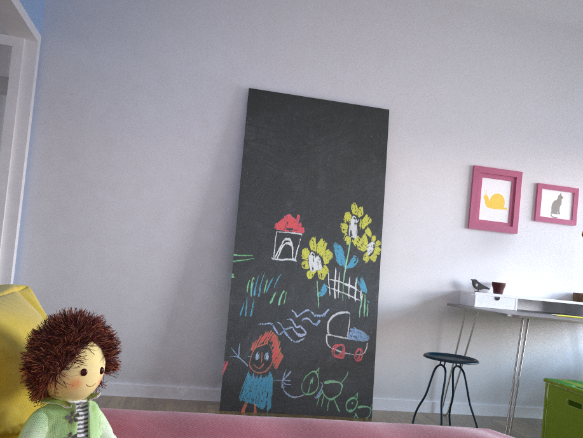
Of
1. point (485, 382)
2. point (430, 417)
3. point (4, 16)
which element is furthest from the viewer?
point (485, 382)

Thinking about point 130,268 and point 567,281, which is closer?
point 130,268

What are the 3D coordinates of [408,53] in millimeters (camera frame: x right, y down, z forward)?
(800, -1127, 3936)

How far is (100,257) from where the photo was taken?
3440mm

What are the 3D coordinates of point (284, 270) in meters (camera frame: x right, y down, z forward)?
(-0.04, 0.33, 3.52)

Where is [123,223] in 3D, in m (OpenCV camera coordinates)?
(-1.05, 0.03, 3.48)

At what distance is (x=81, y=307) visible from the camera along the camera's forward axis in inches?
134

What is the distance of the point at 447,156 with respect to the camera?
12.9 ft

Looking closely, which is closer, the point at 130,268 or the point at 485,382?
the point at 130,268

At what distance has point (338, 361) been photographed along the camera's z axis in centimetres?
350

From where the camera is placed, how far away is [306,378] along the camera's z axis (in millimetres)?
3435

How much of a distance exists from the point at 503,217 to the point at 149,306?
8.19 ft

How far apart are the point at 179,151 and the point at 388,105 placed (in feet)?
4.71

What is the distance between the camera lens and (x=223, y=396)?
131 inches

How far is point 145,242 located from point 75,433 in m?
2.61

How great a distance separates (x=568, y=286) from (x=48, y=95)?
12.3 feet

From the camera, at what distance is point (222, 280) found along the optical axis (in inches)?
141

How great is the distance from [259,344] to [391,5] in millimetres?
2441

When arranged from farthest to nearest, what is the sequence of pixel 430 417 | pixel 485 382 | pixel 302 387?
pixel 485 382 → pixel 430 417 → pixel 302 387

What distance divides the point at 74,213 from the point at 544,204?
320 centimetres

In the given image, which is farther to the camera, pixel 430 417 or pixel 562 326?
pixel 562 326

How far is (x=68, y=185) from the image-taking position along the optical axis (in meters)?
3.43

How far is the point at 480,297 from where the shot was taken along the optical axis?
12.2 ft
